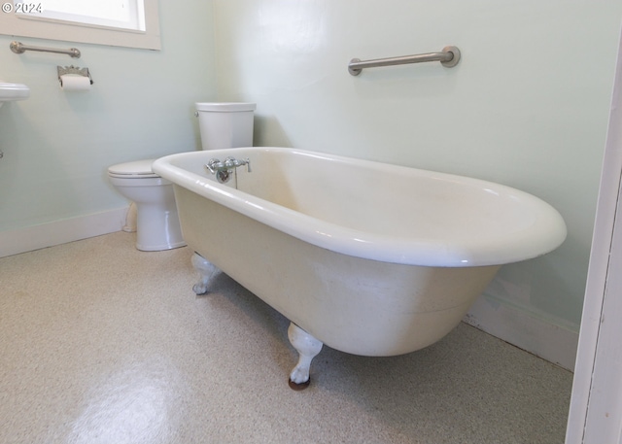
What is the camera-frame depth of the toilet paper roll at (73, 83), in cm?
183.1
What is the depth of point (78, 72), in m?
1.888
